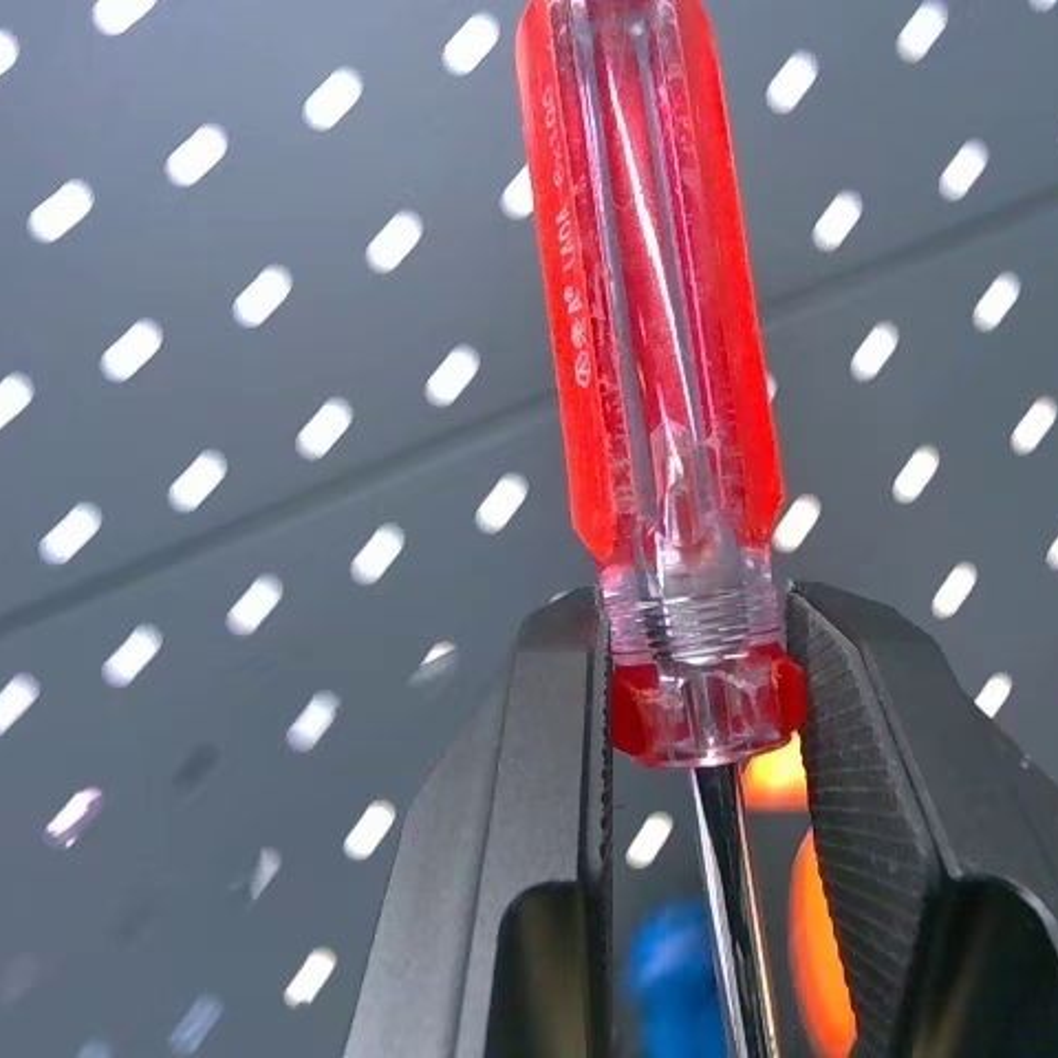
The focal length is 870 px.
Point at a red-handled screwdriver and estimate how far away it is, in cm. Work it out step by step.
Pixel: (642, 309)
Opposite edges: (580, 536), (774, 511)
Span in pixels = sqrt((774 - 580)^2 + (536 - 511)^2) = 196 px
Actual span: about 2.2 cm
Distance = focal length * actual span / span in pixels = 870 * 2.2 / 196 = 9.8 cm
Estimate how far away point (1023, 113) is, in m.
0.15
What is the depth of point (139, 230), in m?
0.15
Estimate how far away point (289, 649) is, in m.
0.16
